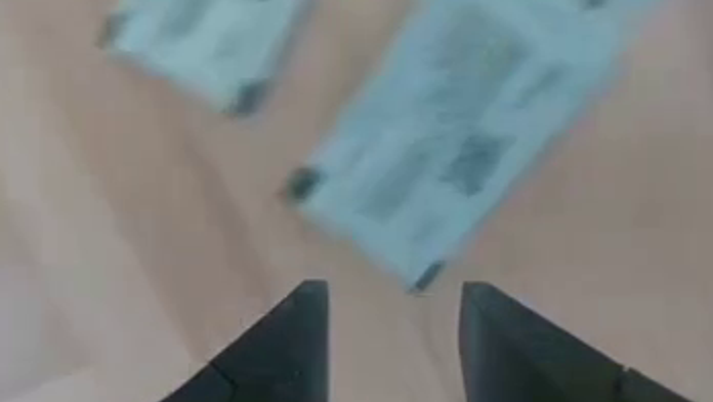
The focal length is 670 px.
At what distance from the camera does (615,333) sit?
0.446 ft

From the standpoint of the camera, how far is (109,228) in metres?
0.14

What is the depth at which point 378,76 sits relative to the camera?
130mm

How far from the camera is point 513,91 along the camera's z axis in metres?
0.13

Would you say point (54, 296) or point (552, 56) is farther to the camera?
point (54, 296)

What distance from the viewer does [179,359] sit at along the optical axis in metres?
0.15

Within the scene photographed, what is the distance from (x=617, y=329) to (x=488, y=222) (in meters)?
0.03

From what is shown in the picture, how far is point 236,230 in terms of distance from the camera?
140 mm

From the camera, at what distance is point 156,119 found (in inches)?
5.40

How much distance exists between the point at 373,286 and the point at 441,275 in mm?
14

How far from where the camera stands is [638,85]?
12.5cm

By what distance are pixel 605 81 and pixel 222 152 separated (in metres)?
0.07

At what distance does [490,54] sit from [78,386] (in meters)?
0.12

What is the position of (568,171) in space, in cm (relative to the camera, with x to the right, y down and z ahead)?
(4.0, -0.6, 13.0)

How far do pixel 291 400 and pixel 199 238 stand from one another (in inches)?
3.10

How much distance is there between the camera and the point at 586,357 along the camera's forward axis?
80 mm

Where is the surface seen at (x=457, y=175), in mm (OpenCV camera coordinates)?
(20, -5, 132)

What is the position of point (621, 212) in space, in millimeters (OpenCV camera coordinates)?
(51, 2, 131)

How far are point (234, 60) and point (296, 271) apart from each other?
0.147ft
